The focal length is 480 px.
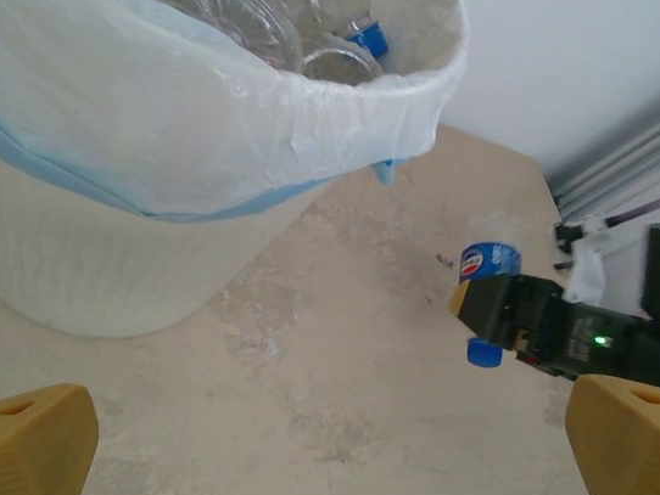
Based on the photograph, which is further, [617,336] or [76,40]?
[617,336]

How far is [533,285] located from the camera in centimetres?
38.8

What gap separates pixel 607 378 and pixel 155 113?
0.130 metres

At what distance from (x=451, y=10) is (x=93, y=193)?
200 mm

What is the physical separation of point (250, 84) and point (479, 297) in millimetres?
335

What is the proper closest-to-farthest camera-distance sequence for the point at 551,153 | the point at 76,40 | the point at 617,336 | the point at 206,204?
1. the point at 76,40
2. the point at 206,204
3. the point at 617,336
4. the point at 551,153

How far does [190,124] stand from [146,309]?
21.0cm

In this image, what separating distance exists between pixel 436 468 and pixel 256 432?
7.38 inches

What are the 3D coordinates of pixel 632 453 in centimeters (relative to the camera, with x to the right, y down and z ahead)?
(4.7, 3.2, 7.6)

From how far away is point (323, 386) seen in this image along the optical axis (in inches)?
17.39

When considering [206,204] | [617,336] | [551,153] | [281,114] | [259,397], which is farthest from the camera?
[551,153]

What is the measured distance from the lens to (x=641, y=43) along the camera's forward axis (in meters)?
0.684

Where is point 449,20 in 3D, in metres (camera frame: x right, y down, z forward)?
(0.063, -0.119, 0.243)

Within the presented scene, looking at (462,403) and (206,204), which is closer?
(206,204)

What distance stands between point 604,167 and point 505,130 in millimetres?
197

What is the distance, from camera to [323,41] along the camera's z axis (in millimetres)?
221

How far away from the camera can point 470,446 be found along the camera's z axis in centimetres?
49.5

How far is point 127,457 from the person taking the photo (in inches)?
13.19

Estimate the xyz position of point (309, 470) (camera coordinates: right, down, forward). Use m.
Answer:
(-0.017, 0.184, 0.398)

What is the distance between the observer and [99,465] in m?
0.325

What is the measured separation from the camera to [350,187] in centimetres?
59.2

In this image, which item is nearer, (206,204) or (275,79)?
(275,79)

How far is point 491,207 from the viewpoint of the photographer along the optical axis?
0.736m
